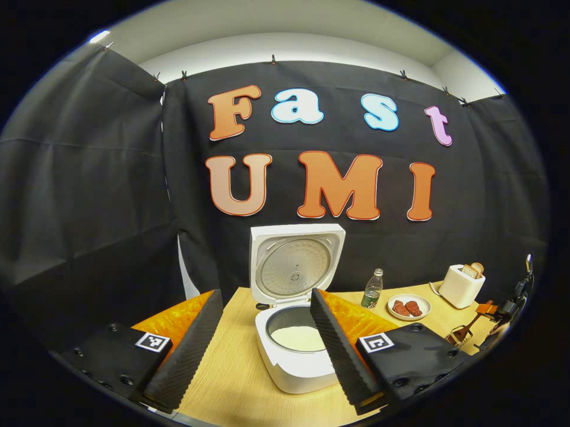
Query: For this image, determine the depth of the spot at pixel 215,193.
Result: 34.3 inches
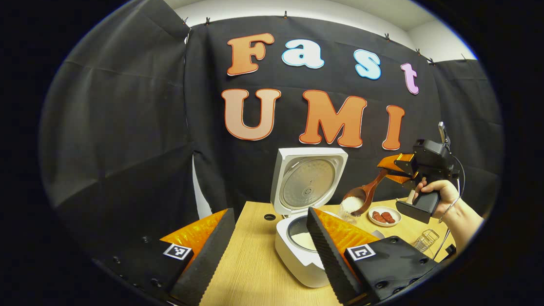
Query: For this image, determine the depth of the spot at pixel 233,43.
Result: 27.6 inches
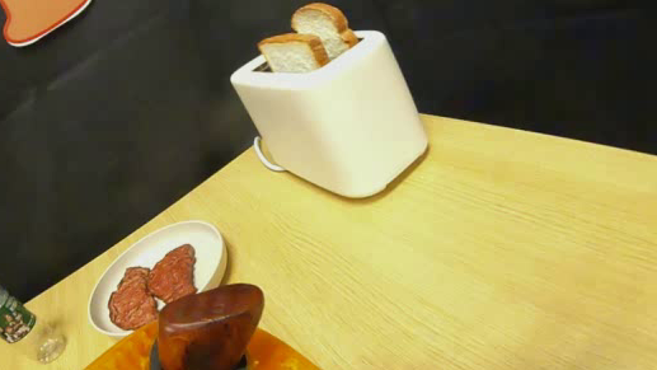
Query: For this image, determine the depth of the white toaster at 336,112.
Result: 12.7 inches
